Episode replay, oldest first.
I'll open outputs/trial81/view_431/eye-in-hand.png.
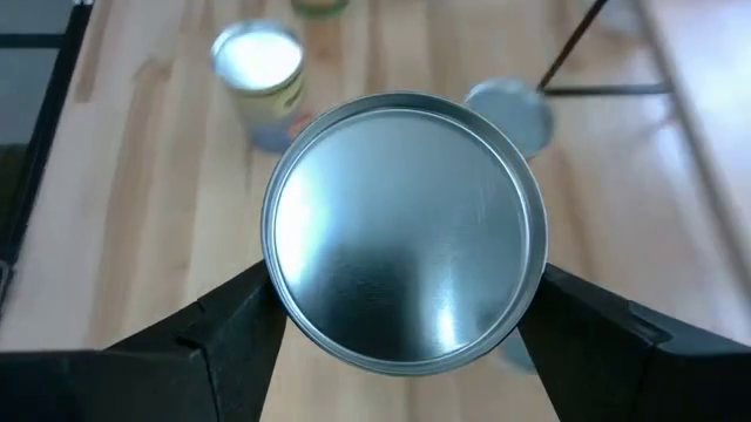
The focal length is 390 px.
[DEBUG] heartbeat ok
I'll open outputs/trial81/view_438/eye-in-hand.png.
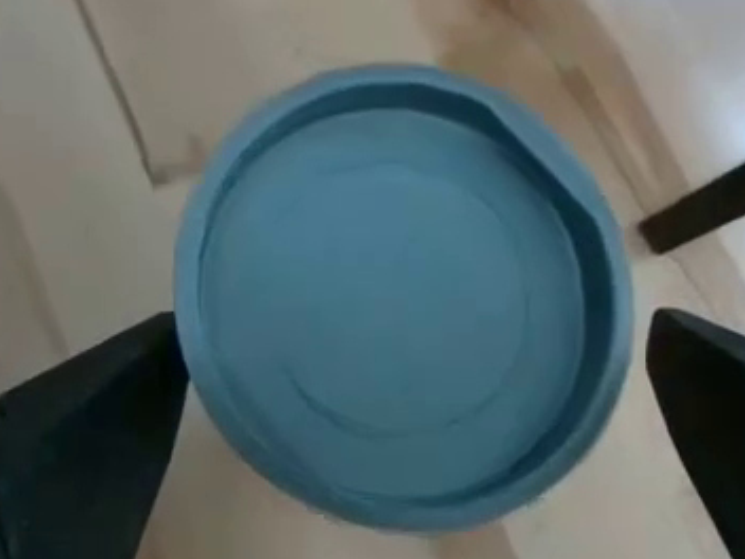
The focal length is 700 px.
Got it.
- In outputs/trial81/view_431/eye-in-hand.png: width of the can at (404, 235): 65 mm
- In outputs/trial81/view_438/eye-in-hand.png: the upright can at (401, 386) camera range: 94 mm
